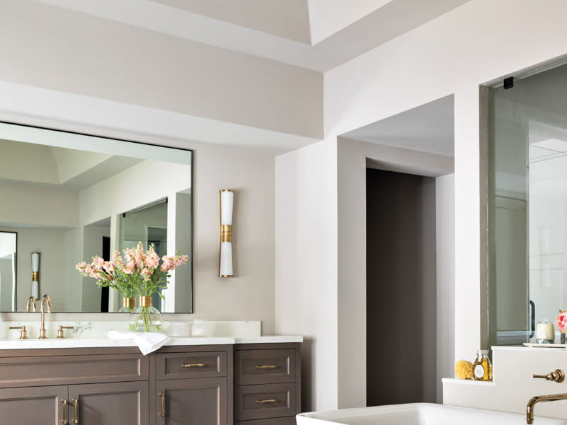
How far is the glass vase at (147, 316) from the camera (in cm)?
406.2
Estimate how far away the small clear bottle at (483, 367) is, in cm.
321.1
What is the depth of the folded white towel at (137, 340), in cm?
370.7
